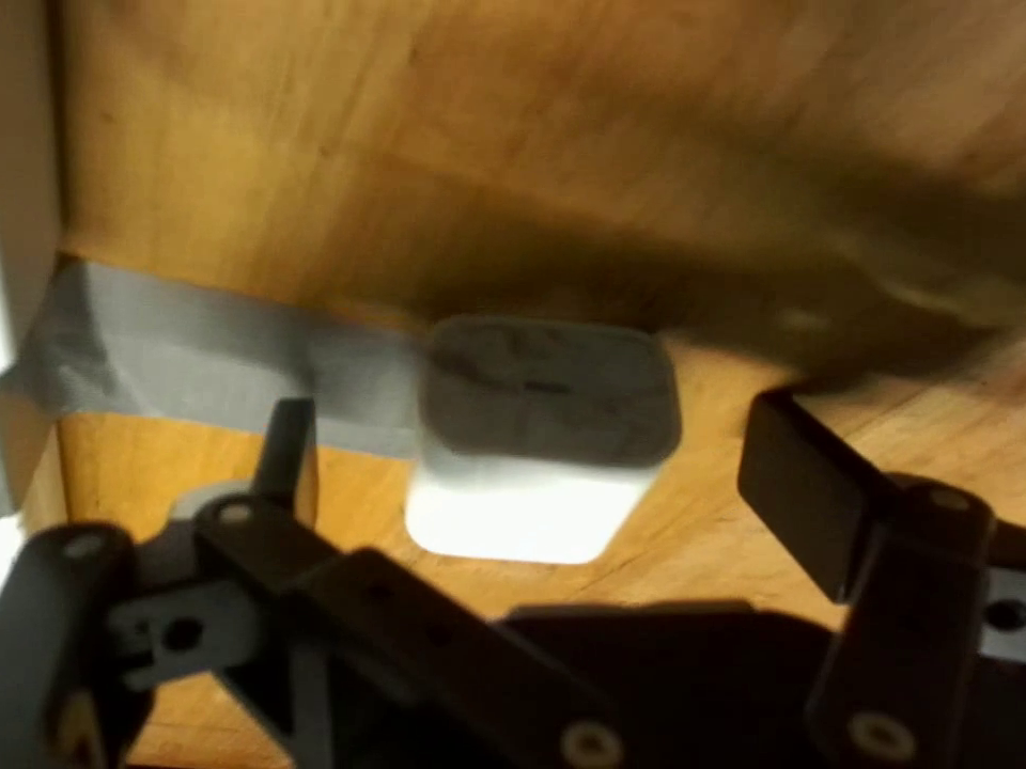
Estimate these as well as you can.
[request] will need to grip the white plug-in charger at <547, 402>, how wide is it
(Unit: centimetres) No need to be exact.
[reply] 4 cm
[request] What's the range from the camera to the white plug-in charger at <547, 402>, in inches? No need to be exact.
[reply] 5 in
